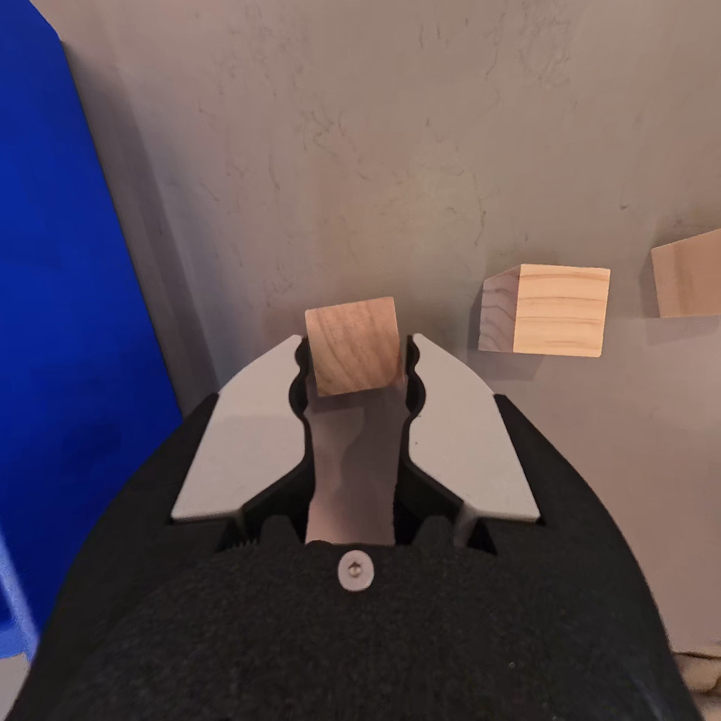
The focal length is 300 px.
Which of pixel column 38, row 161 or pixel column 663, row 6 is the shorter distance from the camera?
Pixel column 38, row 161
Which of pixel column 546, row 287 or pixel column 398, row 56 is the shorter distance from the camera?
Pixel column 546, row 287
what is distance between pixel column 398, row 56 and pixel column 546, row 287
14.5 centimeters
What distance is pixel column 241, row 116 from the camera at?
16.1 centimeters
Report the depth value at pixel column 199, row 2.
15.6 centimeters
Range to pixel column 708, row 0?
15.8 centimeters
